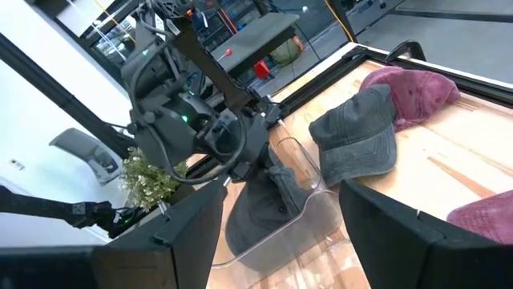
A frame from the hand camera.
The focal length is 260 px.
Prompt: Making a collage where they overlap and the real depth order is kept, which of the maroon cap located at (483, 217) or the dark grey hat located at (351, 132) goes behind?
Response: The dark grey hat

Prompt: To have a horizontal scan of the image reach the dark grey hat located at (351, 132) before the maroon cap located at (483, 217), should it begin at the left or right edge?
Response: Left

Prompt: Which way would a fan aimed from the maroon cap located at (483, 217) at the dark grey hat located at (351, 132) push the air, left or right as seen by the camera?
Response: Left

